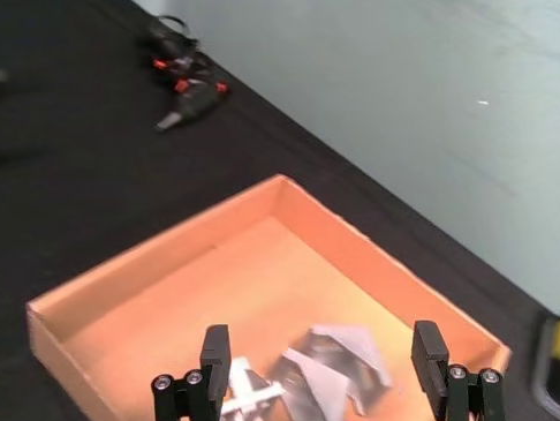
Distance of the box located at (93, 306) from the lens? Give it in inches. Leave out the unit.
10.0
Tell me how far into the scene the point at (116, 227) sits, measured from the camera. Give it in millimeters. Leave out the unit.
324
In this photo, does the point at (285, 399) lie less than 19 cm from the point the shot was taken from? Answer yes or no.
No.
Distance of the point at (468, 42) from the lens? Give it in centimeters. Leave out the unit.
61.4
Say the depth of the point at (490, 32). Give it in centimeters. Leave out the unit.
59.2
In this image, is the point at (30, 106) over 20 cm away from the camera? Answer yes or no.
Yes.
